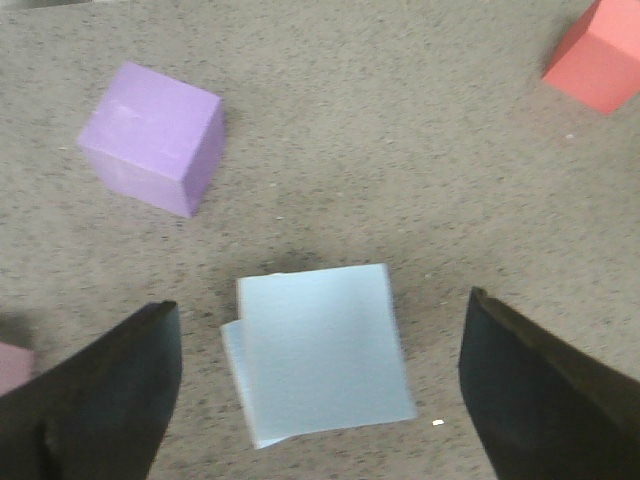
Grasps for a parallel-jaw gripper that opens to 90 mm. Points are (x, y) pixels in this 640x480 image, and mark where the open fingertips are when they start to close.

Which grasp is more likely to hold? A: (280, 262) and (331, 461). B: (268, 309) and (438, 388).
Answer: A

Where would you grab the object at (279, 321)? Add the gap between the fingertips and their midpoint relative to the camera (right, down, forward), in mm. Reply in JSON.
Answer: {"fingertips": [[214, 368], [401, 341]], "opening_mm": 83, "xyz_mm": [-4, 59, 213]}

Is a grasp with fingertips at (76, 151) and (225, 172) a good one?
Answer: Yes

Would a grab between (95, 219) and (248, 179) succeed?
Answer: No

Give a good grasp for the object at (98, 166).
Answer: [[82, 164], [233, 132]]

